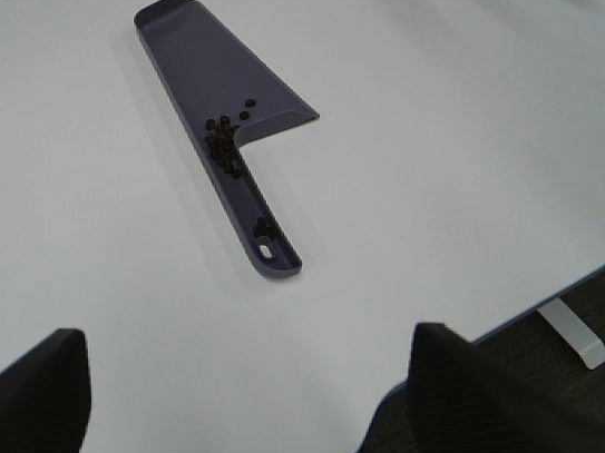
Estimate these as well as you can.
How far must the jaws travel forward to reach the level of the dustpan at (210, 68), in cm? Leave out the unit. 44.5
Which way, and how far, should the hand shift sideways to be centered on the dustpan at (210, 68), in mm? left: 29
